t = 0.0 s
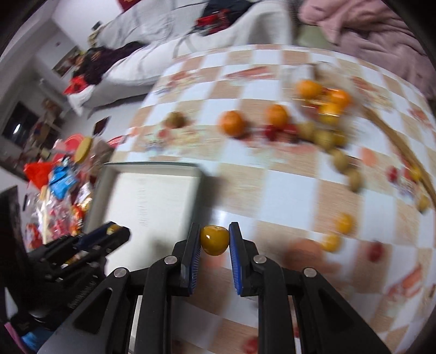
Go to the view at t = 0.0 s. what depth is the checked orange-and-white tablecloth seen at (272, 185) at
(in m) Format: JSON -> {"result_m": 0.192}
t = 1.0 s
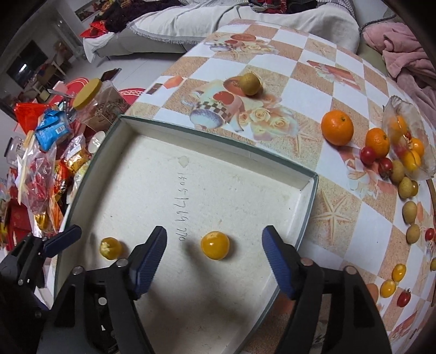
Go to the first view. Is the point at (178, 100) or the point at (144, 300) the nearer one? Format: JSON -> {"result": "point at (144, 300)"}
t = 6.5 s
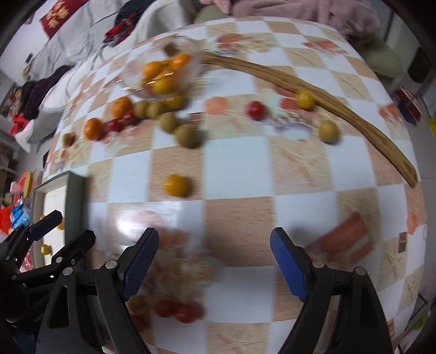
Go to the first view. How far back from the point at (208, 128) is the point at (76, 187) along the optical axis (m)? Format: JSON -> {"result_m": 0.279}
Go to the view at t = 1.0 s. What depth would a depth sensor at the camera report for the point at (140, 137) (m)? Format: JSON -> {"result_m": 0.184}
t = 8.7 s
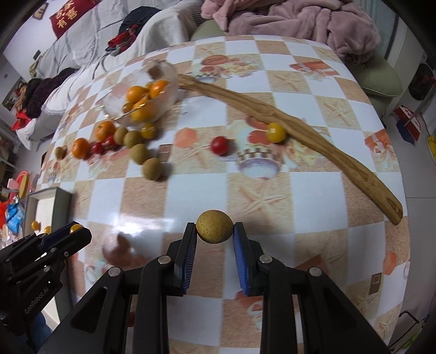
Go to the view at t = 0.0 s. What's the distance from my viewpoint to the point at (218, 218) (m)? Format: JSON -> {"result_m": 0.200}
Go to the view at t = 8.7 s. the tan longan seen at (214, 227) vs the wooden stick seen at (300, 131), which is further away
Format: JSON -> {"result": "wooden stick"}
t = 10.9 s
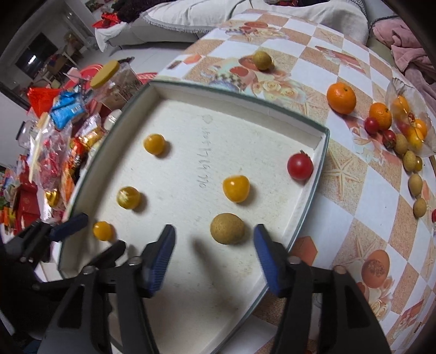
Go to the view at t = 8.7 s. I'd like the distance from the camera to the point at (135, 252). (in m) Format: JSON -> {"result_m": 0.164}
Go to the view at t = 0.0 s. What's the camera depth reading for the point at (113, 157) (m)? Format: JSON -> {"result_m": 0.327}
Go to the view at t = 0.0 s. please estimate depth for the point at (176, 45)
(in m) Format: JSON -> {"result_m": 0.709}
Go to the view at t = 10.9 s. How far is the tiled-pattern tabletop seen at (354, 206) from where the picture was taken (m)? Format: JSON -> {"result_m": 0.120}
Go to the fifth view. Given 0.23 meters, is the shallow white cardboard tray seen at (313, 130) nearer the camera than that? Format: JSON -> {"result": true}
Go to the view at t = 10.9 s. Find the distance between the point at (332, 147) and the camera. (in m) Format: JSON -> {"result_m": 0.139}
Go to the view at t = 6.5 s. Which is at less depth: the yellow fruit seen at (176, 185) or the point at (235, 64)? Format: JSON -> {"result": "yellow fruit seen at (176, 185)"}
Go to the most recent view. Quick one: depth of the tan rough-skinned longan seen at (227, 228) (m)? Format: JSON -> {"result_m": 0.117}
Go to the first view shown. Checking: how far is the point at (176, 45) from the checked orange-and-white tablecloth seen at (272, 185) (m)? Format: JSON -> {"result_m": 1.019}
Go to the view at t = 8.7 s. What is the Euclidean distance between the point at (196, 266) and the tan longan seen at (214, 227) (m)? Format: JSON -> {"result_m": 0.068}
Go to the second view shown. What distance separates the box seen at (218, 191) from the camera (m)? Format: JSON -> {"result_m": 0.149}
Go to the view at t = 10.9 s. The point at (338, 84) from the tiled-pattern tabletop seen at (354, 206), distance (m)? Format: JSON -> {"result_m": 0.137}
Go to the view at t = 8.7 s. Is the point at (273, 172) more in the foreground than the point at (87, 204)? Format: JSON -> {"result": true}
